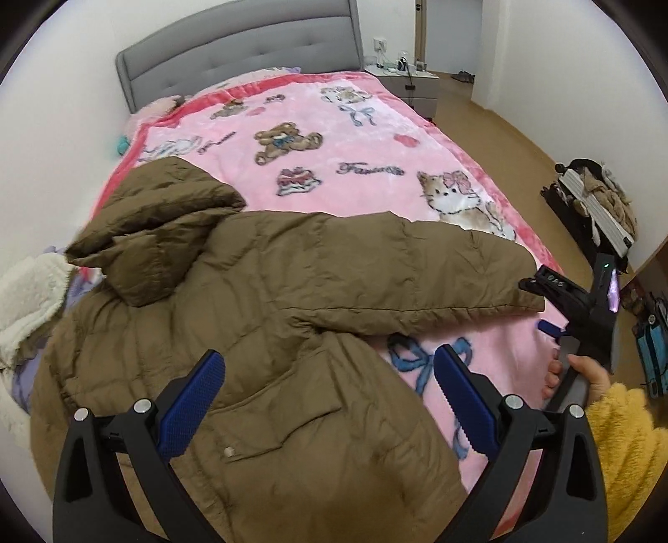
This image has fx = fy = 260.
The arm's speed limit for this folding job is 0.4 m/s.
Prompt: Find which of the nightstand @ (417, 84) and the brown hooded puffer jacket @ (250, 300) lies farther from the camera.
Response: nightstand

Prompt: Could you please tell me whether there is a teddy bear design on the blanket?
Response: Yes, there is.

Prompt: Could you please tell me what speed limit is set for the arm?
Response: The arm's speed limit is 0.4 m/s.

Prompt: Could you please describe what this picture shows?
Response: A bedroom seen from above, with a brown padded jacket spread over a bed with a pink patterned blanket, dark gripper fingers with blue pads in the foreground, and a hand holding another gripper device near the jacket's sleeve.

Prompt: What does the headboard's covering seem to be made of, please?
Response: Grey padded upholstery

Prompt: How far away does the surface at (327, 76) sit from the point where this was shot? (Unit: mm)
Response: 1040

